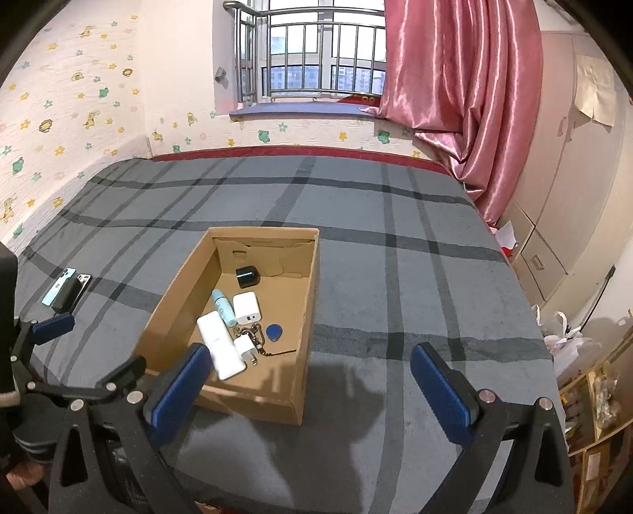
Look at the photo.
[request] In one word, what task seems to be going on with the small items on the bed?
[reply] Packing
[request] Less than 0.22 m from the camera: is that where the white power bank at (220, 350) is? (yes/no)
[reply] no
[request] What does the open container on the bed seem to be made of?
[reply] Brown cardboard
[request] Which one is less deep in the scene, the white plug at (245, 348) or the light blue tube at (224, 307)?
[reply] the white plug
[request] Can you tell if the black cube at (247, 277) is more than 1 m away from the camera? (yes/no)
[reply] no
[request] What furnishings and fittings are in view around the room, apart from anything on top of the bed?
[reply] Bed, pink curtain, window, railing, cabinet, shelf
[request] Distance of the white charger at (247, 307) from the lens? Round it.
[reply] approx. 0.40 m
